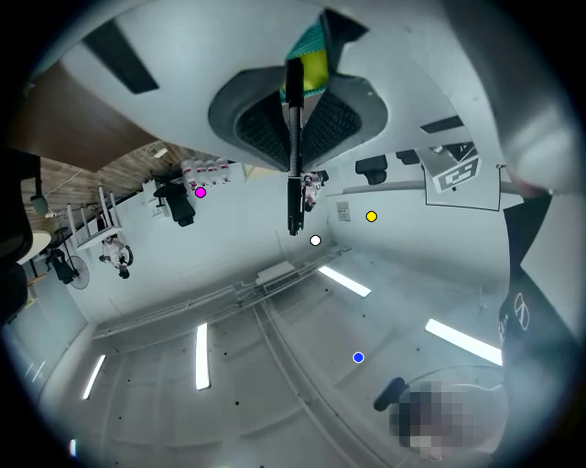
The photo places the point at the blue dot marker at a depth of 1.58 m.
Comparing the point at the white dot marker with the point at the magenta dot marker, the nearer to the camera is the point at the magenta dot marker.
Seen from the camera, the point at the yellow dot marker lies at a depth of 3.00 m.
